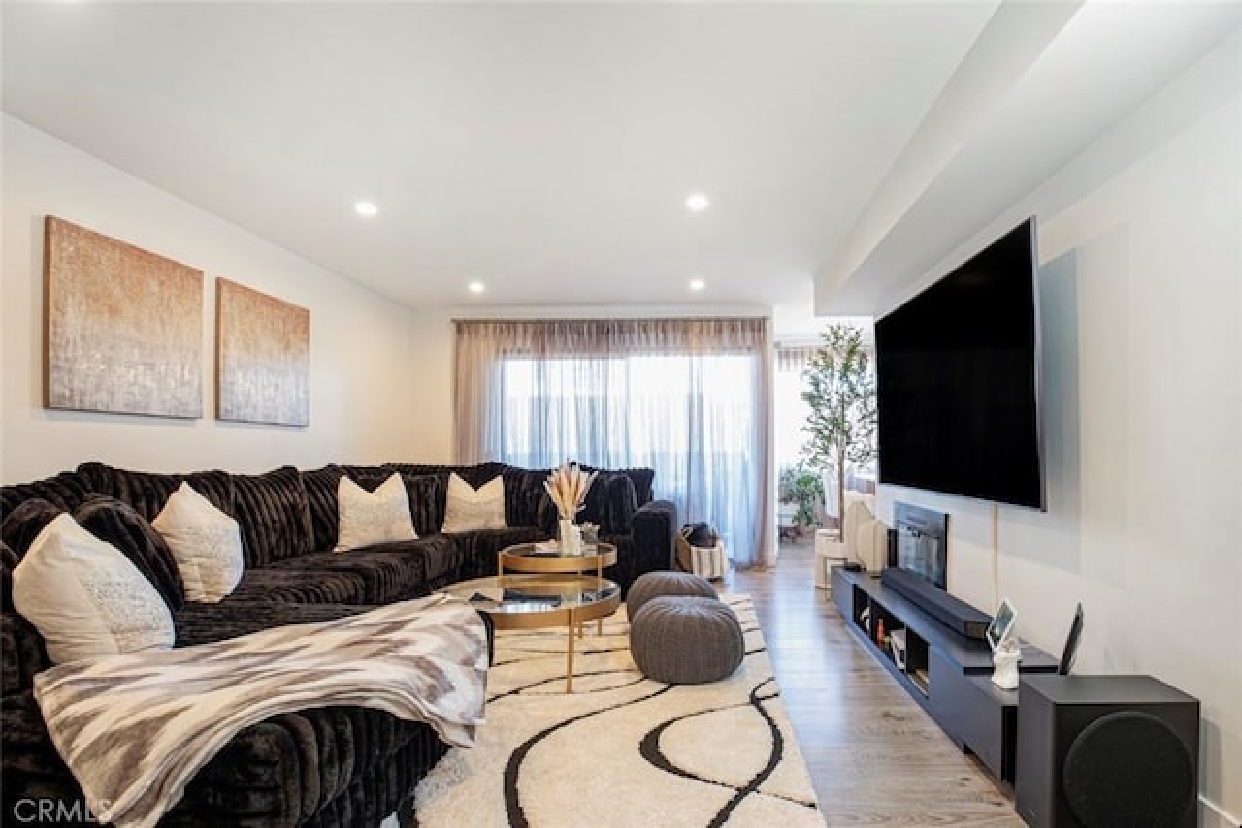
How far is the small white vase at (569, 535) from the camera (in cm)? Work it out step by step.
Edge pixels: (569, 518), (571, 555)
True size ≈ 21.4 cm
Size in pixels = √((571 - 569)² + (555 - 518)²) = 37 px
Focal length ≈ 670 px
Distance = focal length × true size / size in pixels = 670 × 21.4 / 37 = 387.5 cm
